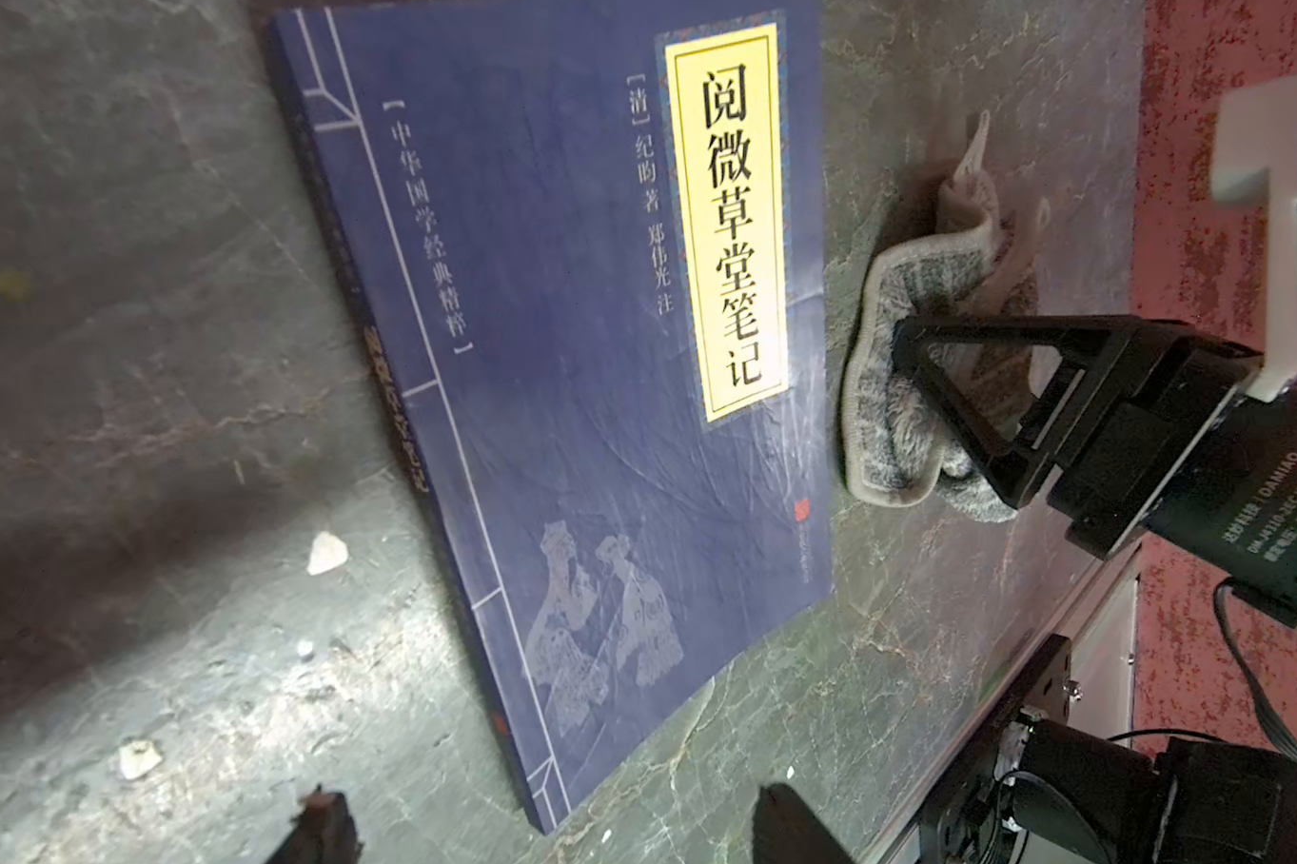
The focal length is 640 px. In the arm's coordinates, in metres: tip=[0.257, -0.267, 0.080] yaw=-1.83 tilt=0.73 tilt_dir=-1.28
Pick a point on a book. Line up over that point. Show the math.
Book: at (560, 149)
Going straight down, the gripper lands at: (378, 661)
Gap right in the picture ≈ 0.042 m
Gap up in the picture ≈ 0.110 m
Picture right, in the arm's axes = (cos(yaw), sin(yaw)) = (cos(-1.83), sin(-1.83)) = (-0.256, -0.967)
Picture up, in the arm's axes = (-sin(yaw), cos(yaw)) = (0.967, -0.256)
Move = gap right × picture right + gap up × picture up = 0.042 × (-0.256, -0.967) + 0.110 × (0.967, -0.256) = (0.096, -0.069) m
Goal = tip + move = (0.257, -0.267) + (0.096, -0.069) = (0.353, -0.336) m
Distance to move = √(0.096² + (-0.069)²) = 0.118 m
Lined up before moving (within 0.02 m)? 0.118 ≥ 0.02, so no
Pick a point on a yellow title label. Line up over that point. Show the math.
Yellow title label: at (718, 70)
Going straight down, the gripper lands at: (378, 661)
Gap right in the picture ≈ 0.084 m
Gap up in the picture ≈ 0.134 m
Picture right, in the arm's axes = (cos(yaw), sin(yaw)) = (cos(-1.83), sin(-1.83)) = (-0.256, -0.967)
Picture up, in the arm's axes = (-sin(yaw), cos(yaw)) = (0.967, -0.256)
Move = gap right × picture right + gap up × picture up = 0.084 × (-0.256, -0.967) + 0.134 × (0.967, -0.256) = (0.108, -0.116) m
Goal = tip + move = (0.257, -0.267) + (0.108, -0.116) = (0.365, -0.383) m
Distance to move = √(0.108² + (-0.116)²) = 0.158 m
Lined up before moving (within 0.02 m)? 0.158 ≥ 0.02, so no
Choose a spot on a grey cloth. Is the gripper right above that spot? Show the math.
Grey cloth: at (947, 273)
Going straight down, the gripper lands at: (378, 661)
Gap right in the picture ≈ 0.234 m
Gap up in the picture ≈ 0.100 m
Picture right, in the arm's axes = (cos(yaw), sin(yaw)) = (cos(-1.83), sin(-1.83)) = (-0.256, -0.967)
Picture up, in the arm's axes = (-sin(yaw), cos(yaw)) = (0.967, -0.256)
Move = gap right × picture right + gap up × picture up = 0.234 × (-0.256, -0.967) + 0.100 × (0.967, -0.256) = (0.037, -0.252) m
Goal = tip + move = (0.257, -0.267) + (0.037, -0.252) = (0.294, -0.519) m
Distance to move = √(0.037² + (-0.252)²) = 0.255 m
Lined up (within 0.02 m)? 0.255 ≥ 0.02, so no
